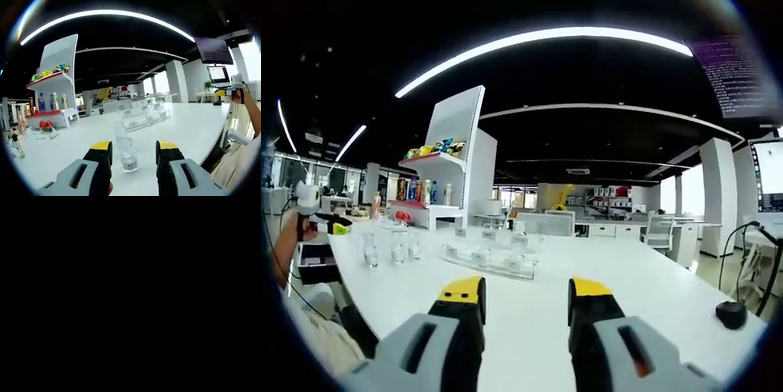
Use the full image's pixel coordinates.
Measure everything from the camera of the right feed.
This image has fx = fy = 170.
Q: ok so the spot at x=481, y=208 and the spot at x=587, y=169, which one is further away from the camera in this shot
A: spot at x=587, y=169
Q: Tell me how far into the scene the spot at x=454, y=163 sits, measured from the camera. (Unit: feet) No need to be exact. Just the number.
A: 4
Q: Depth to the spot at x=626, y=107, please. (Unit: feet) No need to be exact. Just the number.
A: 7
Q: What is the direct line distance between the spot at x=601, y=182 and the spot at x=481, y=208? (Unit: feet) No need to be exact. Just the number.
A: 14
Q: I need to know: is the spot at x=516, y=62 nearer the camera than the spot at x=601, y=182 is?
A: yes
